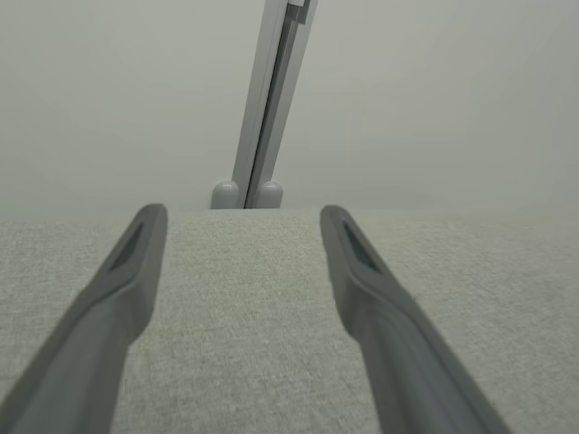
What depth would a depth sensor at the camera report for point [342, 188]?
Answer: approx. 67.5 centimeters
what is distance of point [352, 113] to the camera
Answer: approx. 60.7 centimeters
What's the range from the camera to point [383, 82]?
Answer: approx. 59.8 centimeters
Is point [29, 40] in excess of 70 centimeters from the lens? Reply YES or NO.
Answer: NO
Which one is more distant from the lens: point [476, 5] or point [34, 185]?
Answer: point [476, 5]
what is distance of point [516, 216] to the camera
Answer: approx. 39.6 centimeters
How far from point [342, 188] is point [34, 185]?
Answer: approx. 45.3 centimeters
